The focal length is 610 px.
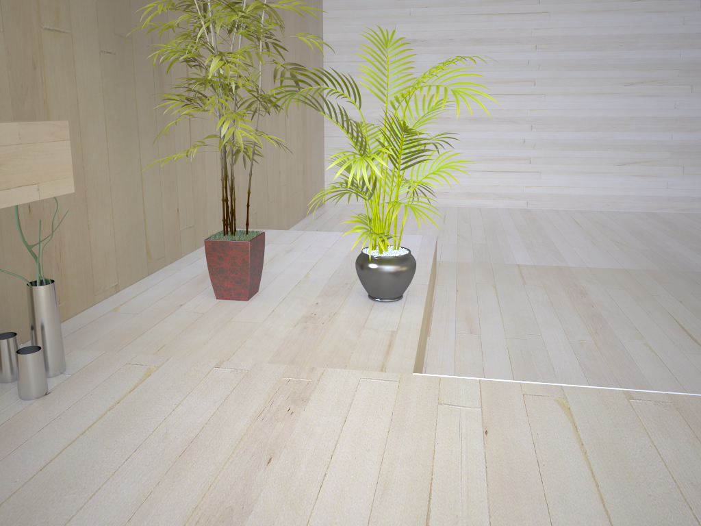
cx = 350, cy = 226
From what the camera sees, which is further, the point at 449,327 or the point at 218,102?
the point at 449,327

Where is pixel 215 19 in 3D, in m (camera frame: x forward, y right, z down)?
(2.37, -0.53, -0.81)

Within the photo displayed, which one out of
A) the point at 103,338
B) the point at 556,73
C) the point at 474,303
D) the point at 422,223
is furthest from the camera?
the point at 556,73

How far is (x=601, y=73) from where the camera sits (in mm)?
6094

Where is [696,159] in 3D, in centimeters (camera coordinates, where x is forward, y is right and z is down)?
(609, 348, -68)

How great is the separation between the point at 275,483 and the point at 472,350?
1564mm

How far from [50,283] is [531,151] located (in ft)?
17.7

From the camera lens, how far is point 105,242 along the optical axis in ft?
8.49

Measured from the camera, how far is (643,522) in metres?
1.20

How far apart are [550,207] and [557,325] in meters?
3.65

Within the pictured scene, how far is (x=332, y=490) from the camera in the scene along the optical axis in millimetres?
1300

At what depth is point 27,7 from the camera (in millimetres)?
2079

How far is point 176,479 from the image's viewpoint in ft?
4.40

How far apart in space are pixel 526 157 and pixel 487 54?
1137 millimetres

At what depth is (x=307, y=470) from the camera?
1.37 m

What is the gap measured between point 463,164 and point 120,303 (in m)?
4.62

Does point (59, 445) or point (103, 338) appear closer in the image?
point (59, 445)

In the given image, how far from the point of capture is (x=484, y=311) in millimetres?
3232

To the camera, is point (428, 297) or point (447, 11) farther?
point (447, 11)

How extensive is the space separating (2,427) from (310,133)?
478 cm

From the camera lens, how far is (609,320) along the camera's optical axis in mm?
3093

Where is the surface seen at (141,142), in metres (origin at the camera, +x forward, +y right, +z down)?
(2.85, -0.98, -0.40)

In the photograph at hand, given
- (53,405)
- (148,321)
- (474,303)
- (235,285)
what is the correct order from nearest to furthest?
(53,405) < (148,321) < (235,285) < (474,303)
